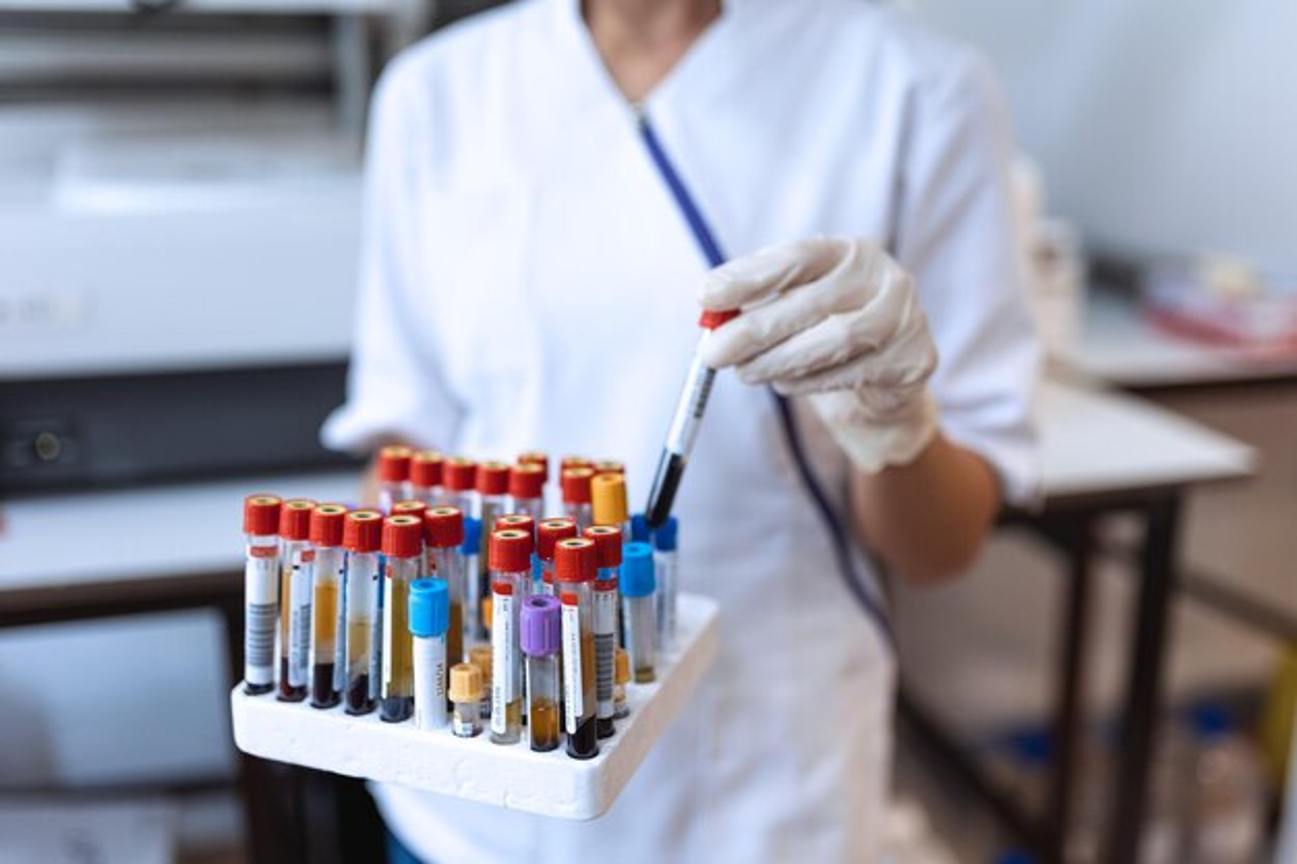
The tube being lifted at <684, 425> lies at a distance from the blue lanyard cord at <782, 405> of about 0.177 m.
The real-world width of the blood collection tube at <577, 643> is close to 0.013 m.
The actual distance between the blood collection tube at <577, 643> and the test tube rack at <479, 753> is close to 0.068 m.
